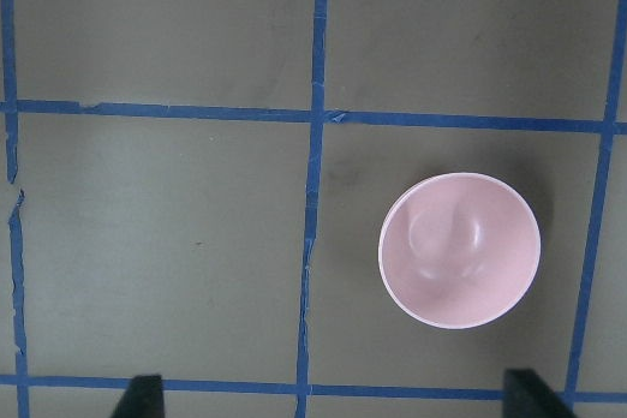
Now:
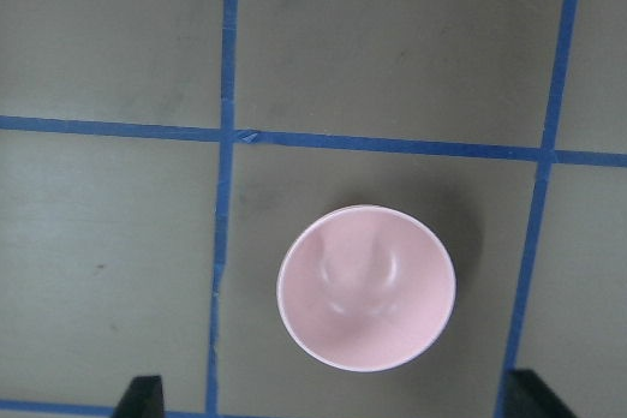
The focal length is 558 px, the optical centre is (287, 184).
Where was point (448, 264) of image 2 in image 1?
[534, 225]
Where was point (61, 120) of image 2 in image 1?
[165, 106]
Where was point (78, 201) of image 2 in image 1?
[179, 181]
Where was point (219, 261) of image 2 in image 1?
[309, 235]
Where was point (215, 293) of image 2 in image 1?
[305, 266]
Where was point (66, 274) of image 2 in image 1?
[166, 252]
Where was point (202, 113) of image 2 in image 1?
[294, 96]
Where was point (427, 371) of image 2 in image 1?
[503, 335]
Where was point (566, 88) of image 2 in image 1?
[625, 64]
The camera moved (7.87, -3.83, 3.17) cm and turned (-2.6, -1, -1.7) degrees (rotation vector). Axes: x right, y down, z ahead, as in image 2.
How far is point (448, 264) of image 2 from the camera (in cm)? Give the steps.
Same point in image 1: (534, 225)
Lens distortion: small
With the camera's turn undone = (534, 225) rotated by (2.6, 1, 1.7) degrees = (544, 207)
Parallax in x = 544 - 448 = 96 px
Pixels from centre = 544 - 287 = 257 px
Depth = (focal length * move right - pixels from centre * move ahead) / parallax = (558 * 7.87 - 257 * 3.17) / 96 = (4391.46 - 814.69) / 96 = 3576.77 / 96 = 37.3 cm
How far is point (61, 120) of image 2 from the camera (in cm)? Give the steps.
Same point in image 1: (165, 106)
Lens distortion: small
With the camera's turn undone = (165, 106) rotated by (2.6, 1, 1.7) degrees = (177, 77)
Parallax in x = 177 - 61 = 116 px
Pixels from centre = 177 - 287 = -110 px
Depth = (focal length * move right - pixels from centre * move ahead) / parallax = (558 * 7.87 - (-110) * 3.17) / 116 = (4391.46 - (-348.7)) / 116 = 4740.16 / 116 = 40.9 cm
